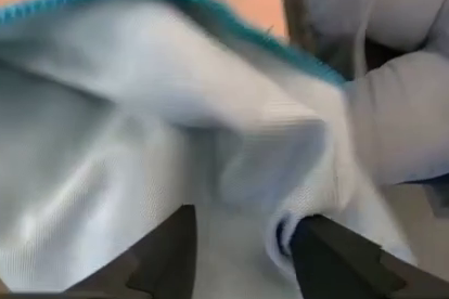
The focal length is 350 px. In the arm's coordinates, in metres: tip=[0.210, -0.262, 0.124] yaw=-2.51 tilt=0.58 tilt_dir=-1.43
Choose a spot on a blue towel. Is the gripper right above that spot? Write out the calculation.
Blue towel: pixel (241, 247)
Going straight down, the gripper lands at: (244, 219)
Error right in the picture ≈ -0.001 m
Error up in the picture ≈ -0.008 m
Picture right, in the arm's axes = (cos(yaw), sin(yaw)) = (cos(-2.51), sin(-2.51)) = (-0.807, -0.590)
Picture up, in the arm's axes = (-sin(yaw), cos(yaw)) = (0.590, -0.807)
Move = error right * picture right + error up * picture up = -0.001 * (-0.807, -0.590) + (-0.008) * (0.590, -0.807) = (-0.004, 0.007) m
New position = tip + move = (0.210, -0.262) + (-0.004, 0.007) = (0.206, -0.255) m
Length of the move = sqrt((-0.004)^2 + 0.007^2) = 0.008 m
Lined up (within 0.02 m)? 0.008 < 0.02, so yes
